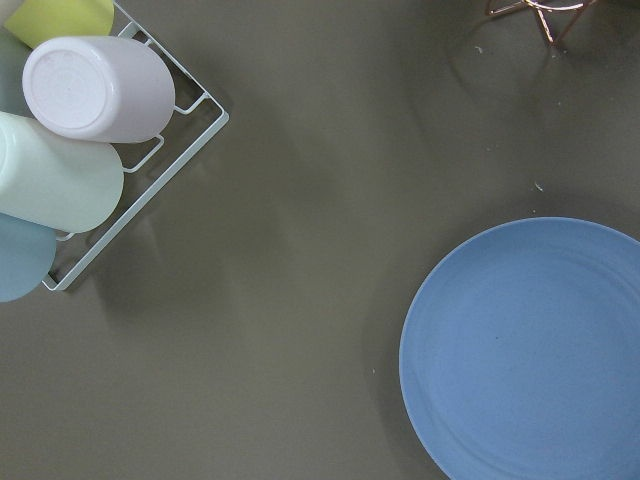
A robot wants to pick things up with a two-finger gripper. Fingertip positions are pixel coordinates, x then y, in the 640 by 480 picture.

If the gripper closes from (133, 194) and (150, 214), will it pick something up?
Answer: Yes

